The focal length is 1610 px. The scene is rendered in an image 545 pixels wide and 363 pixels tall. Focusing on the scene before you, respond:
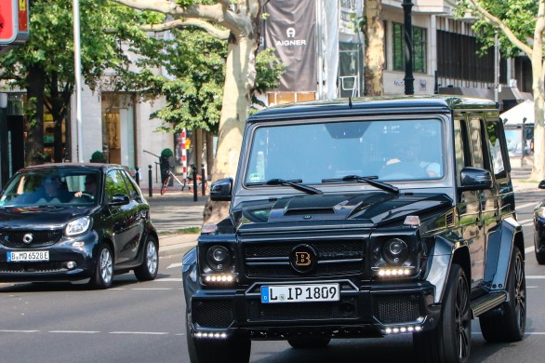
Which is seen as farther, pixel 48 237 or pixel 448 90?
pixel 448 90

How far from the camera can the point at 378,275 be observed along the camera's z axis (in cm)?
1075

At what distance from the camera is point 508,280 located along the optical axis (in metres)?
13.2

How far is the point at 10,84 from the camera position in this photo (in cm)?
4874

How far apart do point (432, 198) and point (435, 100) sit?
3.79 feet

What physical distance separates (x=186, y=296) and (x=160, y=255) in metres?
17.2

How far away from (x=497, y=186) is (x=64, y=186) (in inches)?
372

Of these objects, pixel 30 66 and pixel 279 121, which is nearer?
pixel 279 121

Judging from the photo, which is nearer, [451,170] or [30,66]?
[451,170]

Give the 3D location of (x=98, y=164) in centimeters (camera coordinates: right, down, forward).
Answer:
(-237, -23, 2202)

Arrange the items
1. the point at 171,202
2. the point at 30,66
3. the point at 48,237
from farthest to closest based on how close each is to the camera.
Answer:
the point at 171,202 > the point at 30,66 > the point at 48,237

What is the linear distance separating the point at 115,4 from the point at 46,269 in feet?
67.2

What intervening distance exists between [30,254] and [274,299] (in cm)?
1023

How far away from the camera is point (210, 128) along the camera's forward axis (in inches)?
2122

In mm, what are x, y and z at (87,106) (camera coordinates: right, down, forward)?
(-6966, -2819, 61190)

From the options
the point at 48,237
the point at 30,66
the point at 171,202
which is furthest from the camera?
the point at 171,202

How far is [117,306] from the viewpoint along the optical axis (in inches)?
729

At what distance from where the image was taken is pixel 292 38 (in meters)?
63.1

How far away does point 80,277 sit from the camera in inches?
818

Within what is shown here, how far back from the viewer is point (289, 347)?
45.2ft

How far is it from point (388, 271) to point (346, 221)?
1.51ft

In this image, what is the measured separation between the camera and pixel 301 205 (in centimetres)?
1130

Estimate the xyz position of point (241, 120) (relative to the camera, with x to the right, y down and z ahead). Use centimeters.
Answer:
(-63, -124, 3297)
